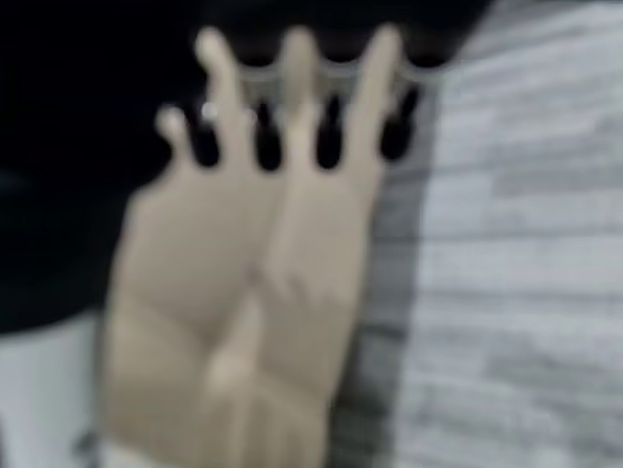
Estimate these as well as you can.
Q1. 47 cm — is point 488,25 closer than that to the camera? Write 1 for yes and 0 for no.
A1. 0

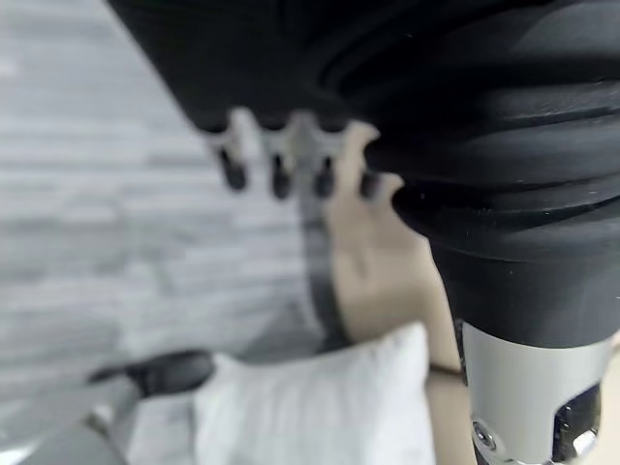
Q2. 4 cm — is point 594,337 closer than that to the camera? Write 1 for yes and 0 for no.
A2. 0

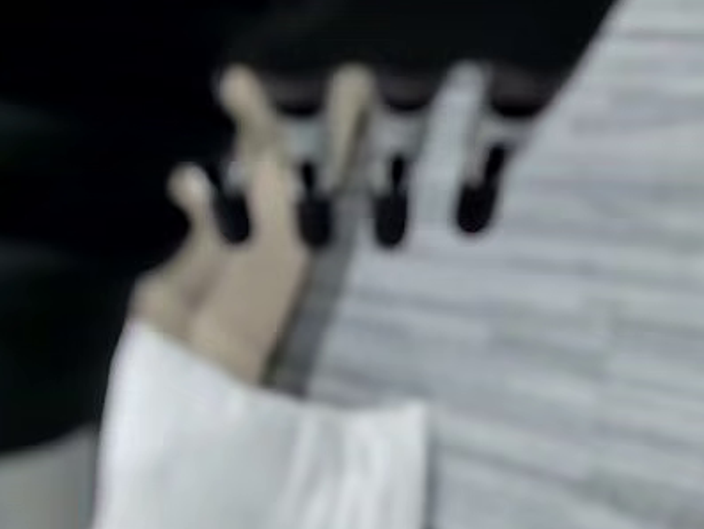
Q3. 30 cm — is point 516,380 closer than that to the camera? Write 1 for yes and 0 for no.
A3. 0

